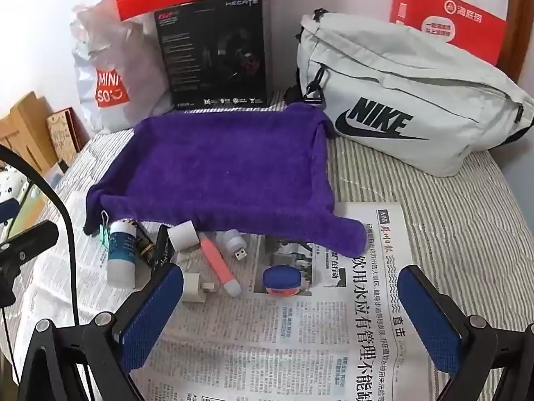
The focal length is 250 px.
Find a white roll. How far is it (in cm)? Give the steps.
Position in the image: (184, 237)
Edges: (179, 224), (187, 248)
Span in the image = sqrt((187 - 179)**2 + (248 - 224)**2) = 25 px
Physical span ~ 2.8 cm
Distance from the camera = focal length * physical span / span in the image = 250 * 2.8 / 25 = 28.0 cm
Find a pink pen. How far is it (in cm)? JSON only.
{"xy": [211, 254], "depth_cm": 26.4}
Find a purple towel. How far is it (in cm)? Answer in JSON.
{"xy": [247, 172], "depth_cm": 35.9}
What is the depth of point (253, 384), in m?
0.178
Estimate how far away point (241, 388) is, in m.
0.175
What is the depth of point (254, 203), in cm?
32.0
